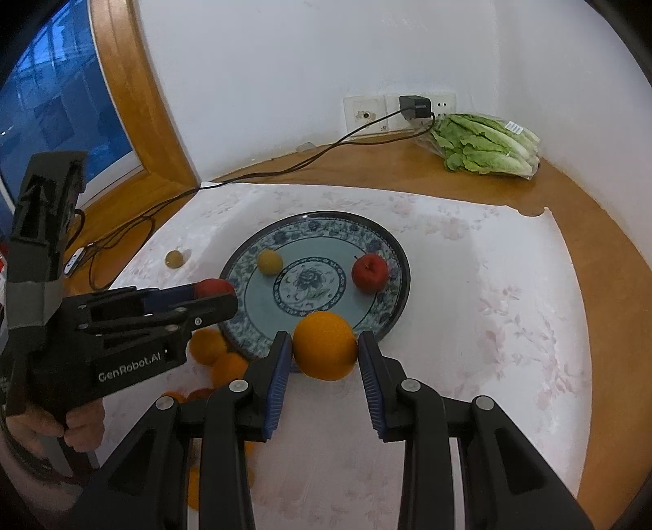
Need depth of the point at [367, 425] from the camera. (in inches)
Approx. 6 inches

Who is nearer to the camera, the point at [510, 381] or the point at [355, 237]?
The point at [510, 381]

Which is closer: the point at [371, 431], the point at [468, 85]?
The point at [371, 431]

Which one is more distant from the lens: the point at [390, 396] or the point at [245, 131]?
The point at [245, 131]

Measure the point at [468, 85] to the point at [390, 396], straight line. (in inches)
Approx. 26 inches

